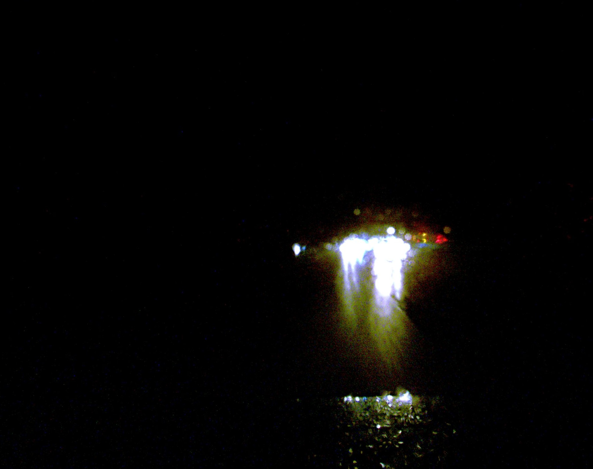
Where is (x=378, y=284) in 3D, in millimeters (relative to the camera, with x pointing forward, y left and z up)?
(10781, -3006, -1836)

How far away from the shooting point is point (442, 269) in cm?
1503

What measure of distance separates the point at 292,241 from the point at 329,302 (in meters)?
25.2

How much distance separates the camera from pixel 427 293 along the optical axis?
8.65m

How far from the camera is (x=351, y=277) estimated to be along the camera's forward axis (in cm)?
1318

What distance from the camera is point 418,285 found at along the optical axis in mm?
10111

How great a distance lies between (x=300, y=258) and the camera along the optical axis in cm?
2730

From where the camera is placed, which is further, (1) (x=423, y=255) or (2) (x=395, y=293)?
(1) (x=423, y=255)

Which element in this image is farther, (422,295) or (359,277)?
(359,277)

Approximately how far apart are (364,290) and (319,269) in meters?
7.31

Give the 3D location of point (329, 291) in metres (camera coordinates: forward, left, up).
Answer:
(9.63, -1.06, -1.84)

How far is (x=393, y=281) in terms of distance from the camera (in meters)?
11.2

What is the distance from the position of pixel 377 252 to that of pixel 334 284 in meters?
14.9

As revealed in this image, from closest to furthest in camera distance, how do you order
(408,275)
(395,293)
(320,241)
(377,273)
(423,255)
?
(395,293)
(408,275)
(377,273)
(423,255)
(320,241)

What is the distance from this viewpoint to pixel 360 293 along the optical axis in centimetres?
918

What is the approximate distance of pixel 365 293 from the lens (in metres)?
9.14

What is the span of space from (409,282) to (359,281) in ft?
6.35

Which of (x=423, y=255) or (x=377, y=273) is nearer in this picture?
(x=377, y=273)

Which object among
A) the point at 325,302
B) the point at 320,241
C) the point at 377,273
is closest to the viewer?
the point at 325,302

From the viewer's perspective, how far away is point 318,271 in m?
16.4

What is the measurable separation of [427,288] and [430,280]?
1951mm

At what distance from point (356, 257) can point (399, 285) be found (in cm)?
1661

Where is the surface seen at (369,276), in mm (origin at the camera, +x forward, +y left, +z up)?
(13274, -3257, -1890)
